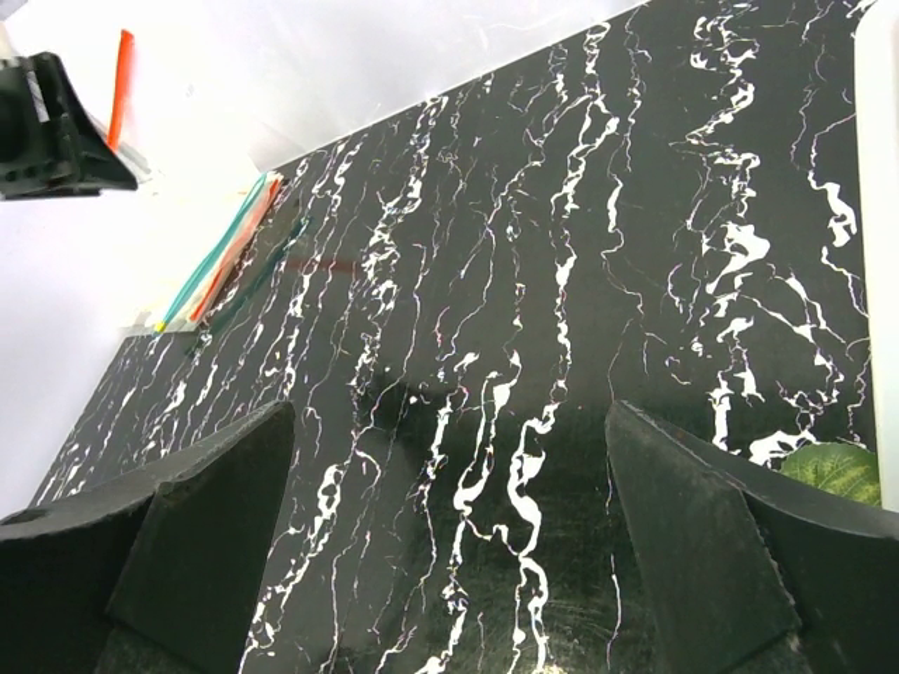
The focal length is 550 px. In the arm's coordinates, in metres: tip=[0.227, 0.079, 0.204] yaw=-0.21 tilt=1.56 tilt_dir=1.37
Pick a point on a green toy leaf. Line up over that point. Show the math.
Green toy leaf: pixel (837, 469)
Where the gripper would land: (653, 587)
Offset right in the image ~ 0.097 m
Offset up in the image ~ 0.034 m
Image right, in the arm's axes = (cos(yaw), sin(yaw)) = (cos(-0.21), sin(-0.21)) = (0.978, -0.208)
Image up, in the arm's axes = (-sin(yaw), cos(yaw)) = (0.208, 0.978)
Move = offset right * image right + offset up * image up = 0.097 * (0.978, -0.208) + 0.034 * (0.208, 0.978) = (0.102, 0.013) m
Goal = tip + move = (0.227, 0.079) + (0.102, 0.013) = (0.329, 0.092) m
Distance to move = sqrt(0.102**2 + 0.013**2) = 0.103 m
Lined up before the move (within 0.02 m)? 0.103 >= 0.02, so no
